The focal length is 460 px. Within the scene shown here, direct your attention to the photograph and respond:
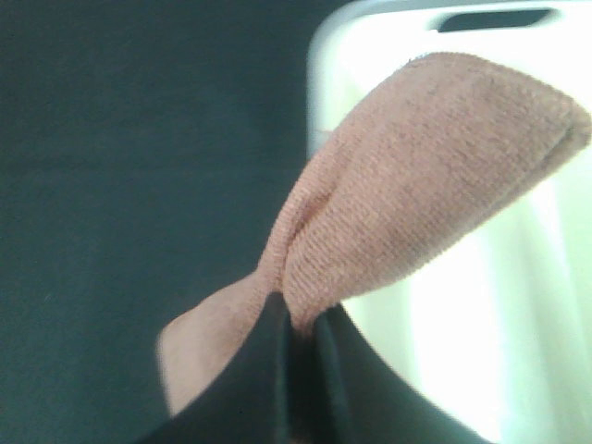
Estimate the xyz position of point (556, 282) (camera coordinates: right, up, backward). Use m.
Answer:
(0.236, -0.069, -0.423)

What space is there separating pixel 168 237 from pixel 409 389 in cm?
43.8

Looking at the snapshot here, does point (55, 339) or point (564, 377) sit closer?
point (564, 377)

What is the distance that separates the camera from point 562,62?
33.5cm

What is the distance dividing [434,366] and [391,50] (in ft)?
0.892

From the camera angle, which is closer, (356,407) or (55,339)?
(356,407)

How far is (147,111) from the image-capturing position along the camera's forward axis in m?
0.534

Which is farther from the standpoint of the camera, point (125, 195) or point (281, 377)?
point (125, 195)

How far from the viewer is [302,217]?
0.377 feet

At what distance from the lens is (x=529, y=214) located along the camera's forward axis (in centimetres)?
44.6

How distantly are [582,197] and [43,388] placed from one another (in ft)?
1.767

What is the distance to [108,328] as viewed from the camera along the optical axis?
459mm

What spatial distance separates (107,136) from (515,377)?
480 mm

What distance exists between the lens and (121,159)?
0.518 m

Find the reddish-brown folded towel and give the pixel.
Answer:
(415,195)

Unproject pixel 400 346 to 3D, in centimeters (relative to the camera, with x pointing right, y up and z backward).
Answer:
(9.4, -12.6, -41.9)

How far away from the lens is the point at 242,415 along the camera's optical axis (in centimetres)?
6.7

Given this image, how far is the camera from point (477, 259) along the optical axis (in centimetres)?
43.8
